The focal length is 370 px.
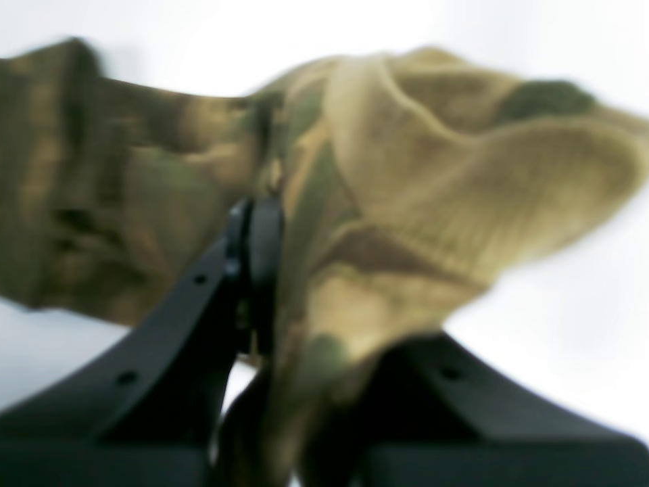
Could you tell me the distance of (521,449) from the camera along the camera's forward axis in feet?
0.136

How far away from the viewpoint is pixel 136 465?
36mm

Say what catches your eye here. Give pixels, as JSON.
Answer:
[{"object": "t-shirt", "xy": [463, 175]}]

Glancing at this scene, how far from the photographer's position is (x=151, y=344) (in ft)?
0.207

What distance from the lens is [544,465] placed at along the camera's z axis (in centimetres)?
4.1

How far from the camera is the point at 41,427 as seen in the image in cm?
4.4

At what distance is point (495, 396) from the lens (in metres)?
0.058

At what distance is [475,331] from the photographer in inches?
9.38
